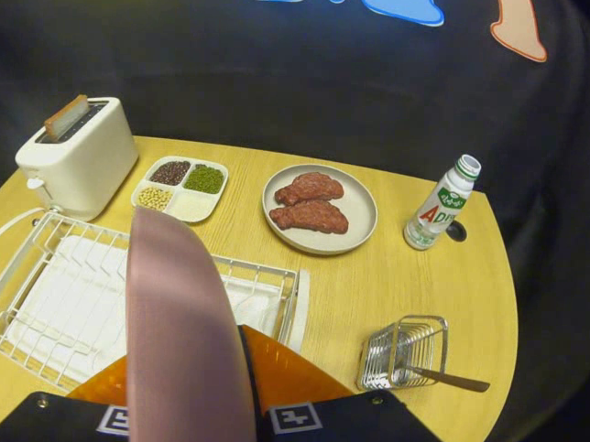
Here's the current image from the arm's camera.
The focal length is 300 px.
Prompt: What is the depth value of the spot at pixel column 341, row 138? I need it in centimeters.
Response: 60.9 centimeters.

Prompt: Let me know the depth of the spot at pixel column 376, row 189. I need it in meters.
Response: 0.588 meters.

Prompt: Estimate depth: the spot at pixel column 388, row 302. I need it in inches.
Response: 16.4 inches.

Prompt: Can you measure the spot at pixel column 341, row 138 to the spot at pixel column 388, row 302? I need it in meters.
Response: 0.383 meters.

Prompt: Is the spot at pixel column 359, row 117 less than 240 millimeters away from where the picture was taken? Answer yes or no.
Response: No.

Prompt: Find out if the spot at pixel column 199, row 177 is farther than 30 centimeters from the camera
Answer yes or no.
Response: Yes.

